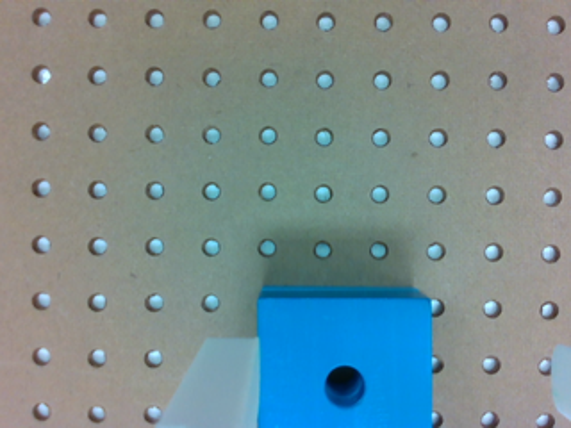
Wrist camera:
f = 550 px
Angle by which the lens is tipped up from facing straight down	1°
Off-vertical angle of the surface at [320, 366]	89°
